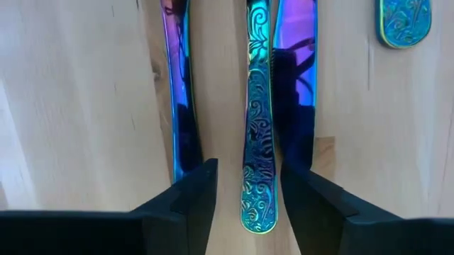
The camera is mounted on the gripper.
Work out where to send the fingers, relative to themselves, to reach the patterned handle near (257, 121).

Right 0.003 m, then up 0.023 m, then forward 0.004 m

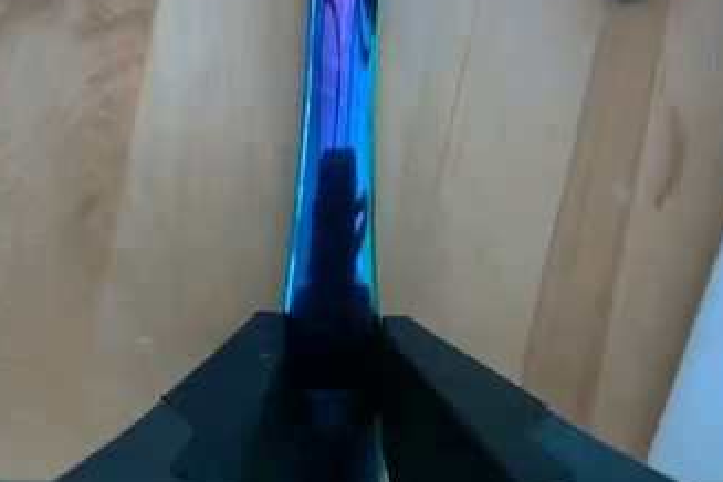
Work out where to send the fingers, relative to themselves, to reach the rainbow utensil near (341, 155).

Right 0.001 m, then up 0.030 m, then forward 0.004 m

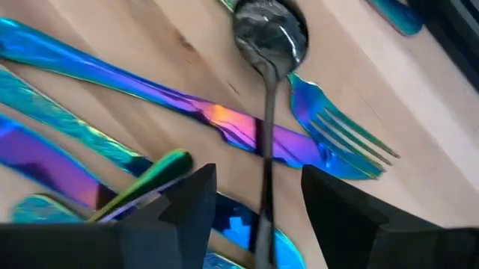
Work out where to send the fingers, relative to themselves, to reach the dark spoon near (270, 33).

Right 0.008 m, then up 0.060 m, then forward 0.054 m

